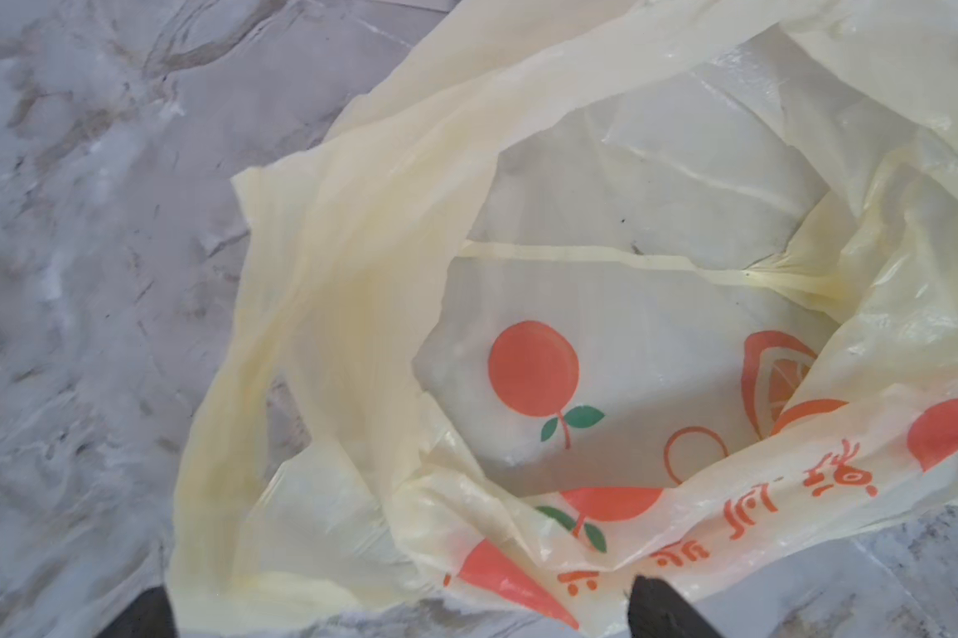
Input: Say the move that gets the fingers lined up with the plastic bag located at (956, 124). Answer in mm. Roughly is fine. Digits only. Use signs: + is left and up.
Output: [-228, 43]
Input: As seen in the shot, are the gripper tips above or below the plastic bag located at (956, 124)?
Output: below
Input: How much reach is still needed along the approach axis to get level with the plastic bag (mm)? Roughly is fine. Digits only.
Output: 175
